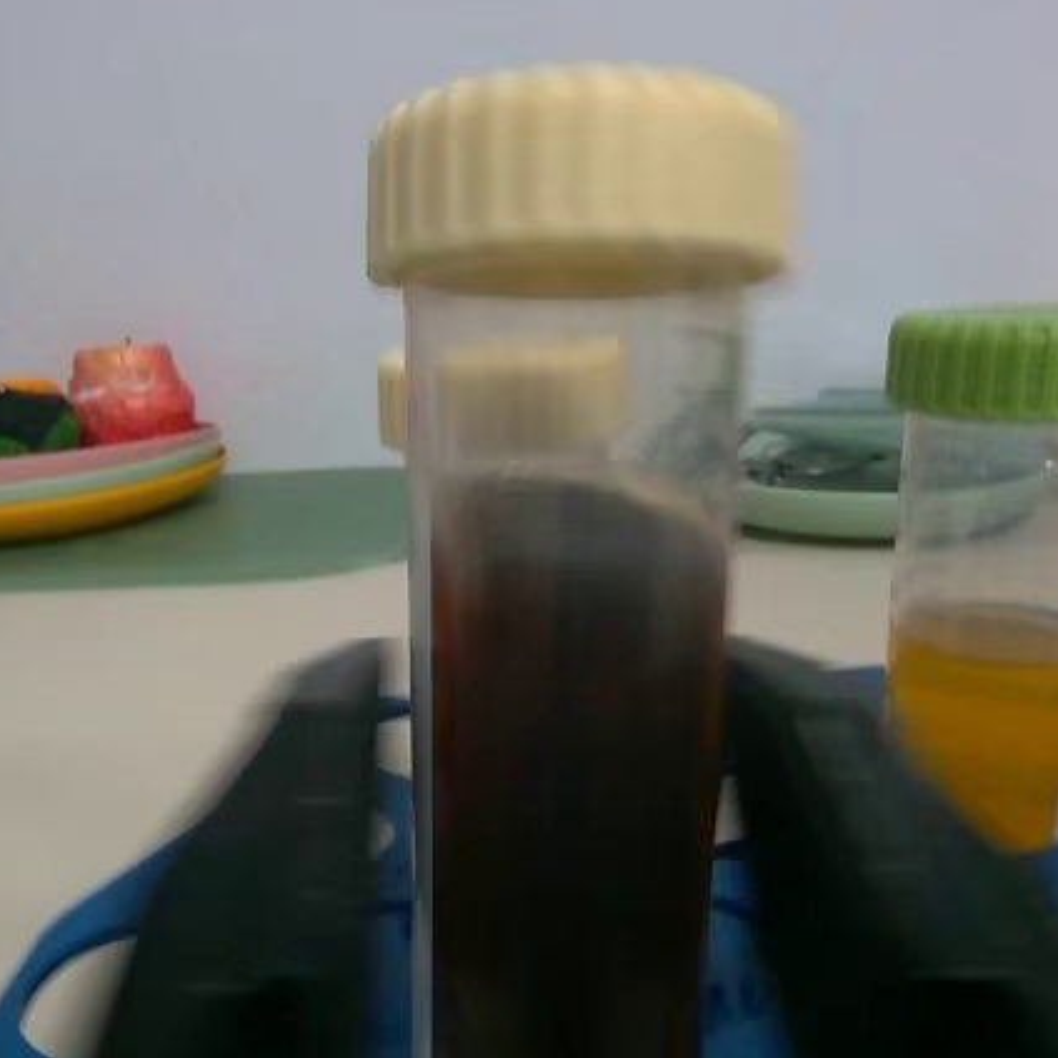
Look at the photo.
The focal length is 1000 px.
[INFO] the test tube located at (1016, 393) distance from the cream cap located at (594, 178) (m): 0.078
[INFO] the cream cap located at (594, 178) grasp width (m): 0.015
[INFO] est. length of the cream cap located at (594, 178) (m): 0.031
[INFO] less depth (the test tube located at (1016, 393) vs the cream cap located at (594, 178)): cream cap
